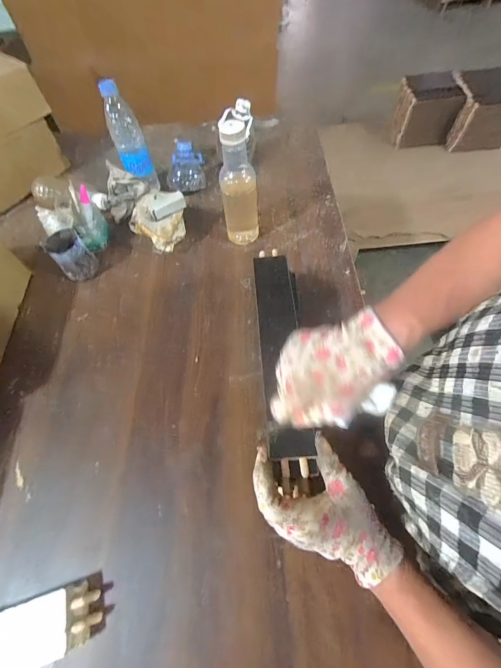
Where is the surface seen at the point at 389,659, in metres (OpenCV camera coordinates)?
(0.143, 0.333, 0.305)

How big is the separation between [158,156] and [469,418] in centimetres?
89.2

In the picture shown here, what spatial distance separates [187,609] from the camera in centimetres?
33.7

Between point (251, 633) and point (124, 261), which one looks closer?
point (251, 633)

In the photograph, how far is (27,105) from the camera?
0.646 m

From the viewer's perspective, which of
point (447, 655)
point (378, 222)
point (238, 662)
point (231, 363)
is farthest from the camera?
point (378, 222)

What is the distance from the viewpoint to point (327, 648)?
0.315 meters

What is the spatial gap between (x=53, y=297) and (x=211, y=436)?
0.412m

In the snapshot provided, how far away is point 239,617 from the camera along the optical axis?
1.091 feet

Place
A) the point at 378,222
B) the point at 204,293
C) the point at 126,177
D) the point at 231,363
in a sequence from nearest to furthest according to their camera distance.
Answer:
the point at 231,363, the point at 204,293, the point at 126,177, the point at 378,222

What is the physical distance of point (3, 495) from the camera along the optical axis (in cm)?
40.4

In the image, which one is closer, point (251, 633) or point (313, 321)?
point (251, 633)

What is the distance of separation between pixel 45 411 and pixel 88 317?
0.562 feet

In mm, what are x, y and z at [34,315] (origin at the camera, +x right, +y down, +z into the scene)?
(-400, -34, 552)

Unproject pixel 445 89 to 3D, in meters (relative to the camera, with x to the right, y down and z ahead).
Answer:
(0.991, -1.242, 1.514)

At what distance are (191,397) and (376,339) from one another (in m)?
0.298

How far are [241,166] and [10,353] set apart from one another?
52.8 centimetres

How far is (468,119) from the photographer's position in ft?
4.858

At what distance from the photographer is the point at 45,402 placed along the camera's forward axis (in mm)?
460

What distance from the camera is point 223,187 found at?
0.526m

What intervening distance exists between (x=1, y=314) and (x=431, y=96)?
6.808 ft

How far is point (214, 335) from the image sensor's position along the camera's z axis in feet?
1.667
